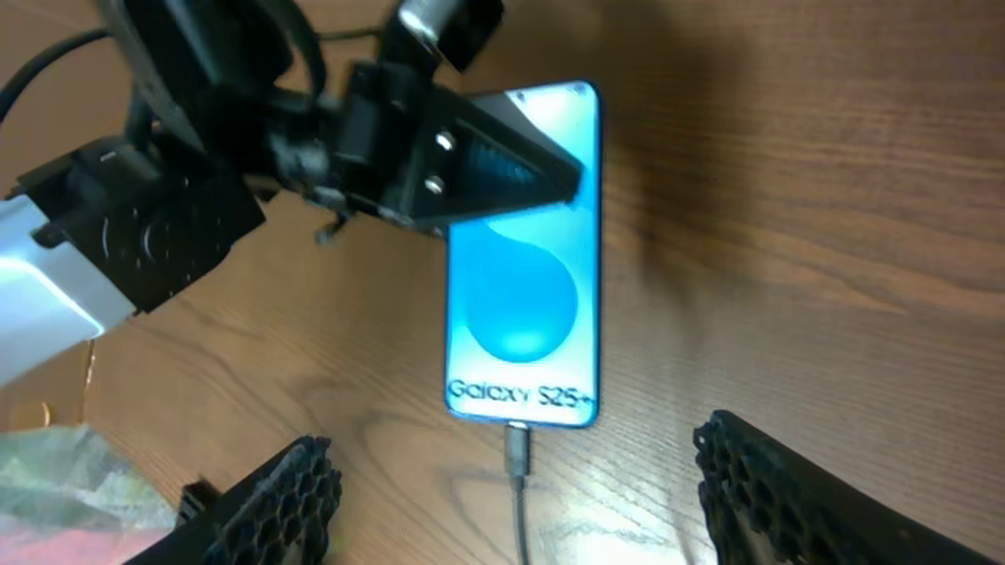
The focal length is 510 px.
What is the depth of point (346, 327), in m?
0.501
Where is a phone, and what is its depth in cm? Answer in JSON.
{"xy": [522, 374], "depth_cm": 23.1}
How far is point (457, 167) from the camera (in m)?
0.236
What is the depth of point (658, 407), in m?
0.341
